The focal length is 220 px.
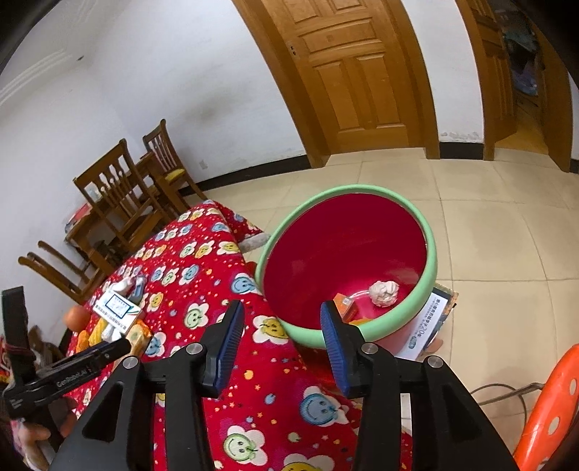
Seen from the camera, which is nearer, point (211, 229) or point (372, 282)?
point (211, 229)

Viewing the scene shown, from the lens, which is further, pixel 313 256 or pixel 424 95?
pixel 424 95

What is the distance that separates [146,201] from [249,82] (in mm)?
1087

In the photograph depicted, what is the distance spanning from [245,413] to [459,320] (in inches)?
29.11

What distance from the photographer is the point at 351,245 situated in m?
0.396

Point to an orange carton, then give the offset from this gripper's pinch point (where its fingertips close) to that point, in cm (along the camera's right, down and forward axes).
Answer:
(345, 305), offset (12.1, 7.9, 29.7)

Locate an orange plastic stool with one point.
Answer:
(549, 408)

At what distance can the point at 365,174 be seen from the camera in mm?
1350

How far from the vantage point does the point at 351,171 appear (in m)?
1.429

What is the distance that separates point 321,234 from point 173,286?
0.257 meters

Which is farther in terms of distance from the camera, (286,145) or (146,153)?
(146,153)

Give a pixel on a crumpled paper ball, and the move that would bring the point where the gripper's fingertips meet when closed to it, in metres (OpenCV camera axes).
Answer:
[384, 292], offset (0.191, 0.049, 0.269)

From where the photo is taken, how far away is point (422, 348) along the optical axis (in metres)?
0.339

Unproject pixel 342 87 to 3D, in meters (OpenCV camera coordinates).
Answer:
(0.410, -1.141, 1.250)

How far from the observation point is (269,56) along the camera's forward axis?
1067mm

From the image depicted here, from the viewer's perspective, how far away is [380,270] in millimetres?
416

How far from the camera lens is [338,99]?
52.73 inches

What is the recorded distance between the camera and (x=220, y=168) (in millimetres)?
2041

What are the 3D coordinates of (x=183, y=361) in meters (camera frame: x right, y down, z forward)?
(-0.036, 0.040, 0.066)

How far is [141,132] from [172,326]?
2.701 m
